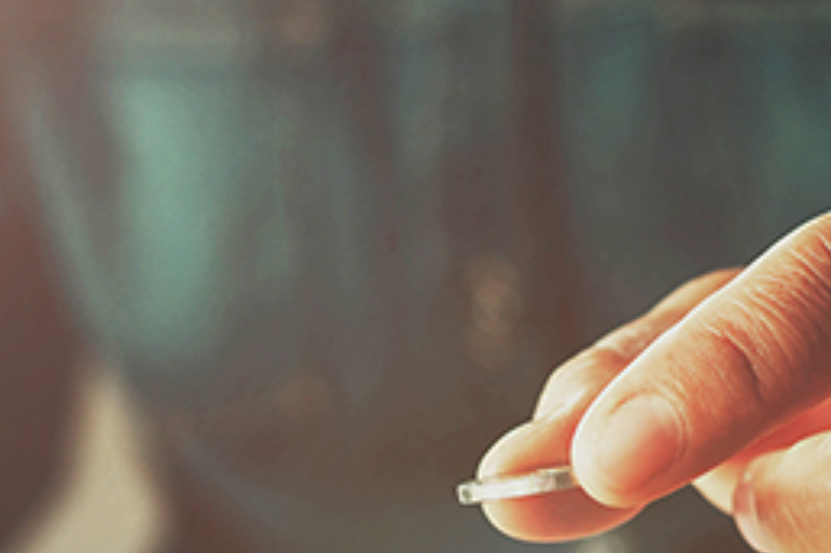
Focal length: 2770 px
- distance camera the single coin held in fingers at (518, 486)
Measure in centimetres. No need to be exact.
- 34 cm from the camera.
